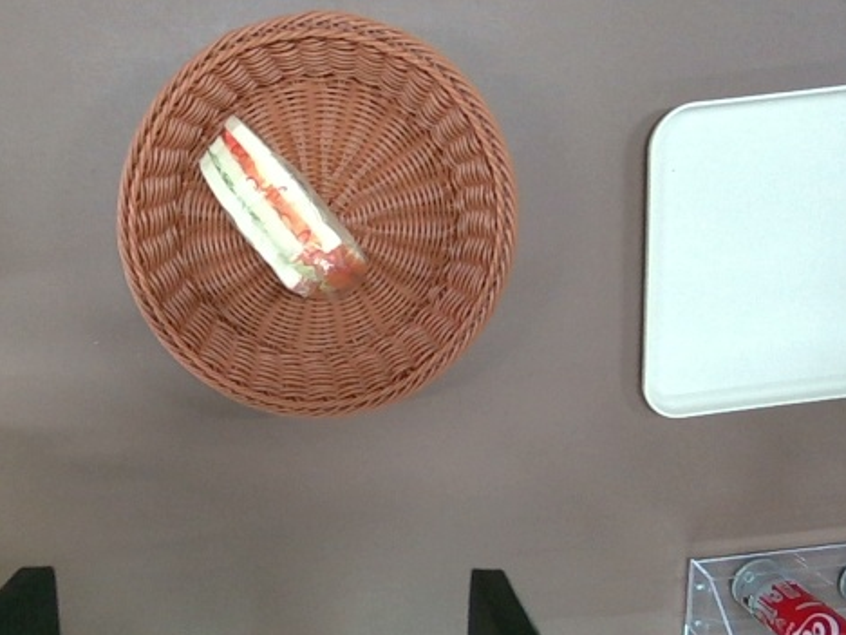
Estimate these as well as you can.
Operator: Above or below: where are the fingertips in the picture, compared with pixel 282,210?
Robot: below
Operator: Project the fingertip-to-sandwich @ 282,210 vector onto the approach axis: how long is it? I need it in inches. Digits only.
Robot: 12.5
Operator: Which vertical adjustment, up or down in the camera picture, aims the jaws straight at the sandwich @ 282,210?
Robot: up
